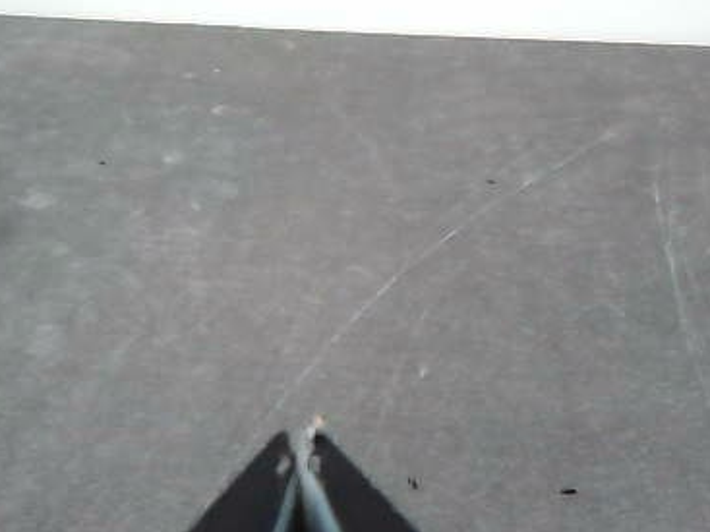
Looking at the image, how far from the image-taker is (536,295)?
0.405 m

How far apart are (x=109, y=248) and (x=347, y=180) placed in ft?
0.478

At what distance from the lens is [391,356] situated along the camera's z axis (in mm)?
359

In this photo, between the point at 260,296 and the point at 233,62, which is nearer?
the point at 260,296

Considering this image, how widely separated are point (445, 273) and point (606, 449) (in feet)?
0.412

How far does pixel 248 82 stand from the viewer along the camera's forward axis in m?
0.630

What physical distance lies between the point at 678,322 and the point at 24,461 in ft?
0.908

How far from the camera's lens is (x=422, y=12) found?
2.450ft

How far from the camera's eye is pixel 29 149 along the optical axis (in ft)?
1.666

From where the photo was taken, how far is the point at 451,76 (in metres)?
0.662

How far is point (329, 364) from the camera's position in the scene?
1.151 feet

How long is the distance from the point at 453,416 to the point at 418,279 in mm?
97

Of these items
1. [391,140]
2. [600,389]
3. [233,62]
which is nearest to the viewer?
[600,389]

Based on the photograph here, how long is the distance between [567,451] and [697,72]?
47.3cm

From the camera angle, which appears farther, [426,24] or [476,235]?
[426,24]

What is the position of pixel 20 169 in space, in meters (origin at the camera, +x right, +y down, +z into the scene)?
(-0.190, -0.055, 0.487)

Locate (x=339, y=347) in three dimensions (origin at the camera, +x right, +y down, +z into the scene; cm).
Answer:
(-0.6, 3.4, 36.1)

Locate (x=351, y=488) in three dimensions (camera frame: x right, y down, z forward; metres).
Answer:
(0.000, 0.027, 0.107)

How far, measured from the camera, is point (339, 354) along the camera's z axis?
1.169 feet

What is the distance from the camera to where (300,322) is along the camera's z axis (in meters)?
0.375

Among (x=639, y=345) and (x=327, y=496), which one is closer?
(x=327, y=496)

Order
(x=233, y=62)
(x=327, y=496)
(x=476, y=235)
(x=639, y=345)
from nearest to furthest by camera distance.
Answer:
(x=327, y=496) < (x=639, y=345) < (x=476, y=235) < (x=233, y=62)

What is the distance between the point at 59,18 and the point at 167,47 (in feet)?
0.422
